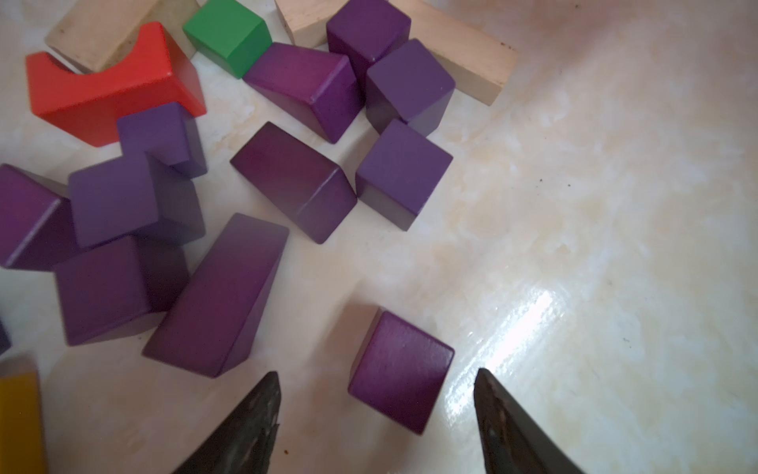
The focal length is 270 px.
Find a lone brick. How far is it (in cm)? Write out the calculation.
Position in the image: (399, 372)
Edges: (358, 351), (440, 390)
Size in pixels = √((440 − 358)² + (390 − 351)²) = 91 px
Actual size ≈ 3.1 cm
Distance from the camera = focal length × actual size / size in pixels = 270 × 3.1 / 91 = 9.2 cm
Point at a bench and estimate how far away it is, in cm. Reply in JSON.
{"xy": [595, 206], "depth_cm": 13.9}
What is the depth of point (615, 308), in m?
0.129
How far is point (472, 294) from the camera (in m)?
0.128
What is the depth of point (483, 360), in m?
0.123
